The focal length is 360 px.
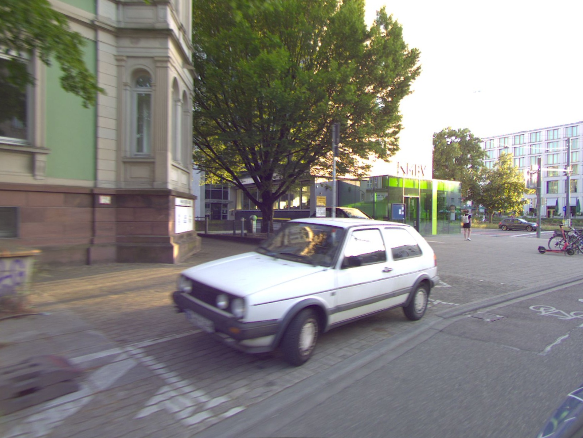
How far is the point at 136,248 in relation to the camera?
29.4ft

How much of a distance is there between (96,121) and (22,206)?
99.7 inches

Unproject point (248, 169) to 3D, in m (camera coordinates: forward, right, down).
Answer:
(16.47, -1.95, -2.17)

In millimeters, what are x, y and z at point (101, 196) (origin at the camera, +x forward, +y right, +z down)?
(8807, -4640, -521)

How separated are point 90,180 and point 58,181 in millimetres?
684

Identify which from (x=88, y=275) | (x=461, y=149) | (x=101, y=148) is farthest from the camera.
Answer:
(x=461, y=149)

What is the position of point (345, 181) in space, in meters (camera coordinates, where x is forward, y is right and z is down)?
(27.14, 4.05, -2.74)

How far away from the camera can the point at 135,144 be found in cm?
1132

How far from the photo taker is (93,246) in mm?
8575

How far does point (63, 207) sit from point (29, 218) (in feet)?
2.29

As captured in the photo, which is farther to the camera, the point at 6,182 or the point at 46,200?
the point at 46,200

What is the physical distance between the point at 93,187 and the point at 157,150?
1.74m

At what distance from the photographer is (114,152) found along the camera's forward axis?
9.10m

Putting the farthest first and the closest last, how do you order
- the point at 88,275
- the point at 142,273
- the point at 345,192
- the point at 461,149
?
the point at 461,149
the point at 345,192
the point at 142,273
the point at 88,275

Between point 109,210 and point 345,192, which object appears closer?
point 109,210

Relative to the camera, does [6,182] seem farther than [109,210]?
No

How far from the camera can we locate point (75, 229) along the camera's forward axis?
8474mm

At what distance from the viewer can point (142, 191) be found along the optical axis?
905cm

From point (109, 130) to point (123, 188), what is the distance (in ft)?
4.70

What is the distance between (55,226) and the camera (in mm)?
8157

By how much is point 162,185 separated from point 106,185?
4.36 feet

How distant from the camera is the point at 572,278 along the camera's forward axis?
8678mm

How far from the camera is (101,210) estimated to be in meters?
8.83
